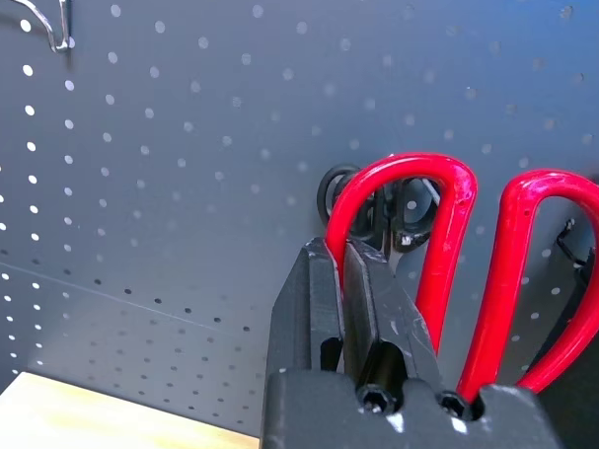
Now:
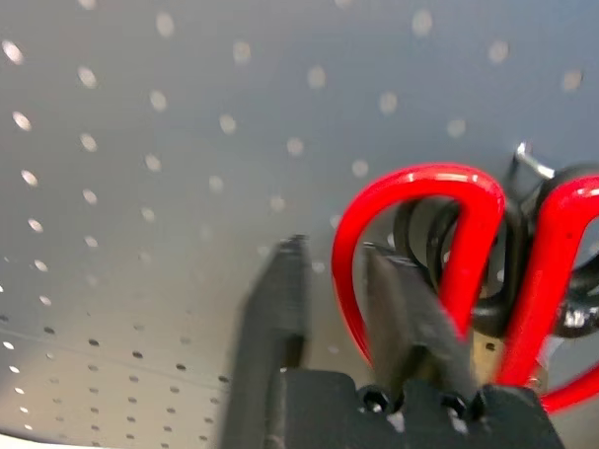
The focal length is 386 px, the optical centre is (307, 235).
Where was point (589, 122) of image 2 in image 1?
[427, 142]
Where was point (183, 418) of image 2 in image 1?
[186, 358]
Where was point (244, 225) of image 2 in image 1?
[236, 202]
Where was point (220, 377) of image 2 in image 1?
[216, 318]
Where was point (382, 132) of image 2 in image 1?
[315, 146]
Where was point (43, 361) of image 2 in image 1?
[88, 308]
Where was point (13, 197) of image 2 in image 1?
[91, 184]
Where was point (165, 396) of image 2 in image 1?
[174, 337]
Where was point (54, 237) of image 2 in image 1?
[113, 211]
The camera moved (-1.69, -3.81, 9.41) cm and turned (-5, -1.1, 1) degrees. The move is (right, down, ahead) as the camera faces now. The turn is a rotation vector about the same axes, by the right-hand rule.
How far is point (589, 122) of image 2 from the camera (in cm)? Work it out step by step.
Same point in image 1: (427, 142)
Lens distortion: too large to triangulate
Depth by eye ≈ 11.8 cm
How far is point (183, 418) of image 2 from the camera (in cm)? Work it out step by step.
Same point in image 1: (186, 358)
Lens distortion: small
Without the rotation = (186, 358) rotated by (5, 1.1, -1) degrees = (199, 323)
Disparity in y = 323 - 418 = -95 px
Pixels from centre = 323 - 235 = 88 px
Depth = (focal length * move down - pixels from centre * move ahead) / disparity = (386 * (-3.81) - 88 * 9.41) / (-95) = (-1470.66 - 828.08) / (-95) = -2298.74 / (-95) = 24.2 cm
